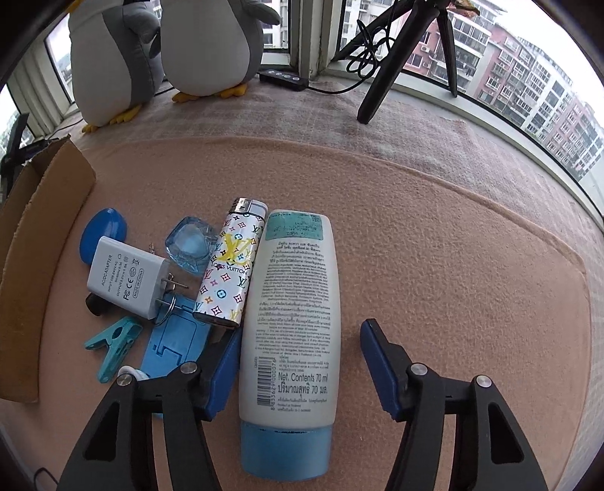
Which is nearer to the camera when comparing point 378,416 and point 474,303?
point 378,416

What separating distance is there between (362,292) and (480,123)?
34.0 cm

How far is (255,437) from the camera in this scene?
7.9 cm

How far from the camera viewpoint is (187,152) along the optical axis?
0.574 feet

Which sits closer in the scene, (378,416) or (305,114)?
(378,416)

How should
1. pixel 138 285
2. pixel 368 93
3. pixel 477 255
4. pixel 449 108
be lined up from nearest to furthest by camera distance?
pixel 138 285 < pixel 477 255 < pixel 368 93 < pixel 449 108

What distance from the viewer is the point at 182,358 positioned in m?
0.109

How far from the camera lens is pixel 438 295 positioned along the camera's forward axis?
0.436ft

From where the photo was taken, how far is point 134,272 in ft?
0.333

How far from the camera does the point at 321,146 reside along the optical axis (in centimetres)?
17.6

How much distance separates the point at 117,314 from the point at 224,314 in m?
0.095

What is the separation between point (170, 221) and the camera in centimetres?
14.8

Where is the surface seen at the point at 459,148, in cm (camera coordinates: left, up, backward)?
(-18.0, 13.1, -20.0)

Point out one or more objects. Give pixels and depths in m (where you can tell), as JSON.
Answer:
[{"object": "light blue cap", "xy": [290, 332], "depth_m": 0.098}, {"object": "clear blue glass perfume bottle", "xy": [188, 247]}, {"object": "light blue flat plastic stand", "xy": [176, 349], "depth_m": 0.111}, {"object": "blue oval case", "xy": [102, 232]}, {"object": "pink fleece-covered bench", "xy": [434, 246], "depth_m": 0.147}, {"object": "teal plastic clothes peg", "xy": [114, 346], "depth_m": 0.101}]

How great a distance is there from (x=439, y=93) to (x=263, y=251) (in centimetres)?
33.8

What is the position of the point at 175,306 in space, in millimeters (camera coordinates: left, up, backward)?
(72, -25, -116)

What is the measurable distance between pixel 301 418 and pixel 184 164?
0.661 feet

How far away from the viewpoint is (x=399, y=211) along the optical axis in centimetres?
15.6
